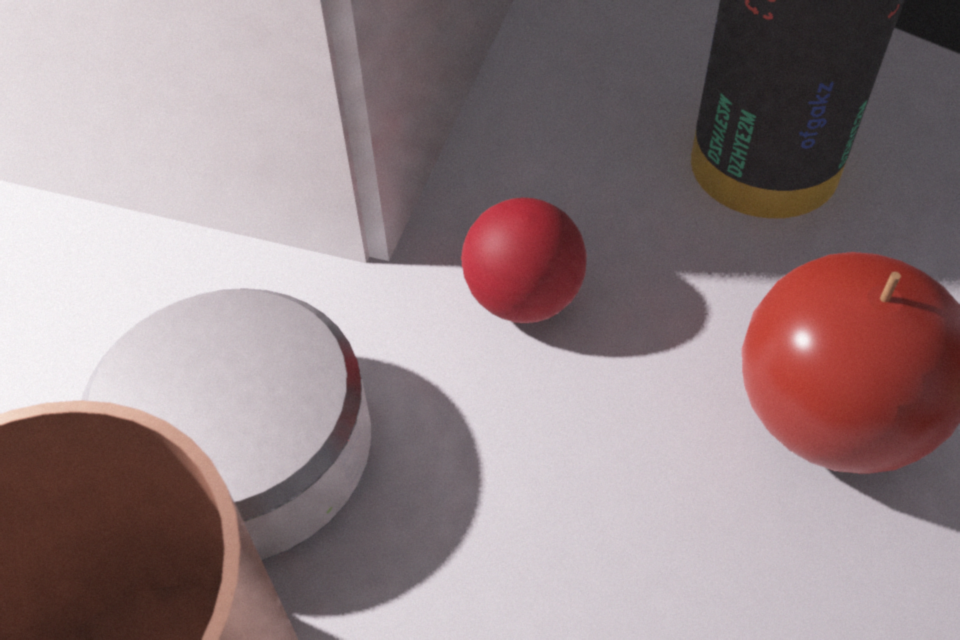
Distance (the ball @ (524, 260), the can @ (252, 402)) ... 3.8 inches
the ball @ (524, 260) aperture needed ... 1.6 inches
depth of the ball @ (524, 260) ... 13.0 inches
